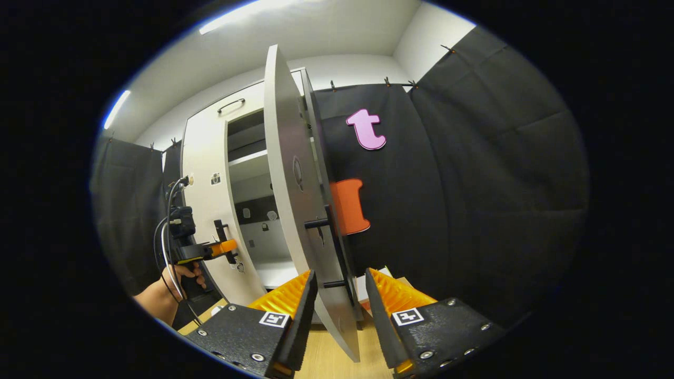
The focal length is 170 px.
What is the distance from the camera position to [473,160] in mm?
618

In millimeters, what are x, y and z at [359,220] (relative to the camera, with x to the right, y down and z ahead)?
(93, 137, 734)

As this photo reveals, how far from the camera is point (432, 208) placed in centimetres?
73.5

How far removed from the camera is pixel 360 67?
1203 millimetres

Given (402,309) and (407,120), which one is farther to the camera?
(407,120)

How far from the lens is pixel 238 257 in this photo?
348 mm

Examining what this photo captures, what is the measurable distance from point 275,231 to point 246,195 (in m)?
0.239

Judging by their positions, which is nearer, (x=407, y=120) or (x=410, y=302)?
(x=410, y=302)

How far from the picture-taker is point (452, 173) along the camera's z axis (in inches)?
28.62

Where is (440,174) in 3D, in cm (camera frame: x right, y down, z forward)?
(54.7, -11.7, 77.7)

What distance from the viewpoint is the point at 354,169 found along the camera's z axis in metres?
0.757

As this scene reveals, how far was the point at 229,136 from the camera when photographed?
52.3cm

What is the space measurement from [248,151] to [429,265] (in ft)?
3.630

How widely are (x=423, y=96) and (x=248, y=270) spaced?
4.221 feet

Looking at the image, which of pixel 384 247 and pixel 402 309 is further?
pixel 384 247

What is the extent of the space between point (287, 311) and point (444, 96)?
45.35 inches

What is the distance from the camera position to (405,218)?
2.417 ft

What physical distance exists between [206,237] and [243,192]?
0.390 metres

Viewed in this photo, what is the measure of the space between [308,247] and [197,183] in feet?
1.449

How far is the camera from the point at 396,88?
80.9 cm

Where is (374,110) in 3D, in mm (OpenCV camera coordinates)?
(195, -517, 798)
